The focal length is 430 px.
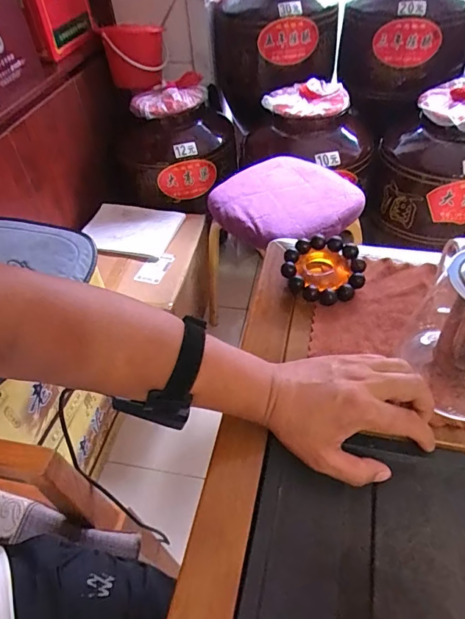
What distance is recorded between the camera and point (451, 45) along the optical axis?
139.8cm

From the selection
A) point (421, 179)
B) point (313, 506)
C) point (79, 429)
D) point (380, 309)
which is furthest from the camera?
point (421, 179)

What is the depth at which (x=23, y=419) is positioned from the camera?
0.762 m

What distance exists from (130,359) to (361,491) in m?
0.223

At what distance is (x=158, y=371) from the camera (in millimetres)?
320

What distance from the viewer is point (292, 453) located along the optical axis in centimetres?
36.8

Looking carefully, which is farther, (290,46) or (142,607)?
(290,46)

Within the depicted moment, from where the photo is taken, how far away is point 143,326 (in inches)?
12.62

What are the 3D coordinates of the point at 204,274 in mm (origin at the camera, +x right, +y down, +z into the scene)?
(-82, -103, 1276)

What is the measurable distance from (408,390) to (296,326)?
150 millimetres

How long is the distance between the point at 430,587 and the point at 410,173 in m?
1.188

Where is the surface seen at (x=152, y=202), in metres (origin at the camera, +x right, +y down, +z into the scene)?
(-0.260, -0.348, 1.405)

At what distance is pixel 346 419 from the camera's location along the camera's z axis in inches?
13.93

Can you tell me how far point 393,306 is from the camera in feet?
1.619

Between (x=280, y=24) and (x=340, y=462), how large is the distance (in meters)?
1.394

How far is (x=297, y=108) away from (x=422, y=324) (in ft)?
3.253

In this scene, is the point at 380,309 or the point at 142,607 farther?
the point at 380,309

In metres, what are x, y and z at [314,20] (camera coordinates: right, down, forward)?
(0.256, -0.901, 1.350)

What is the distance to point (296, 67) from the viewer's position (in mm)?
1466

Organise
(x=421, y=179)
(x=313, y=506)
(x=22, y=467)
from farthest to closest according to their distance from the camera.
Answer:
(x=421, y=179) → (x=22, y=467) → (x=313, y=506)

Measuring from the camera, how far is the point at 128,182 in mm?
1364

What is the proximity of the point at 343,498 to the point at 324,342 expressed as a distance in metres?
0.160

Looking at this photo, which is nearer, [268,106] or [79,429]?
[79,429]
